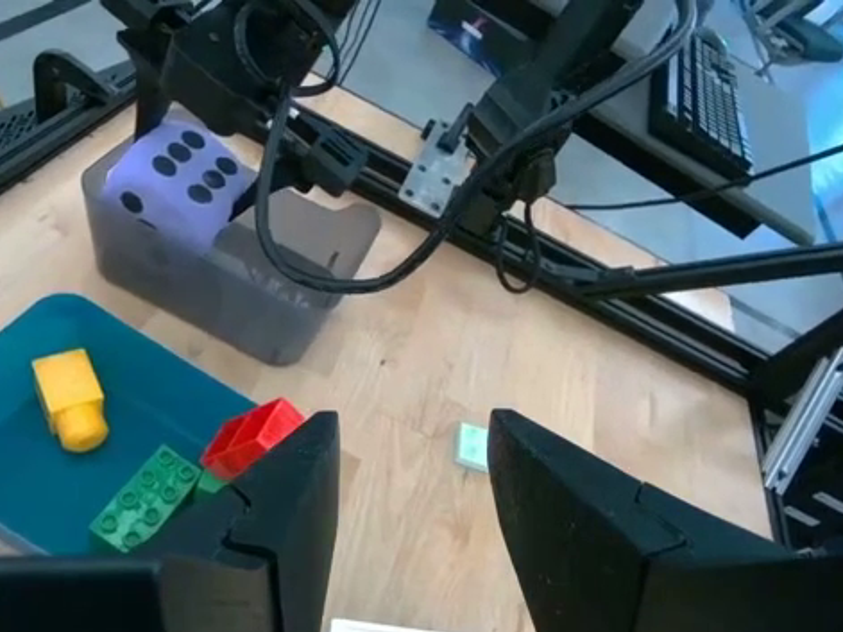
What planar move lines the claw up with the green brick at x=147, y=498, no forward motion? -> 5.2 in to the left; 6.0 in down.
How much space is there between your fingertips and the red brick at x=255, y=435? -> 8.2 in.
Is 8 in more than the distance from the fingertips to the yellow brick at x=70, y=398? Return a boolean. -> False
Moving forward 3.9 in along where it's aimed, does the hand stay short of the green brick at x=147, y=498? Return a boolean. -> True
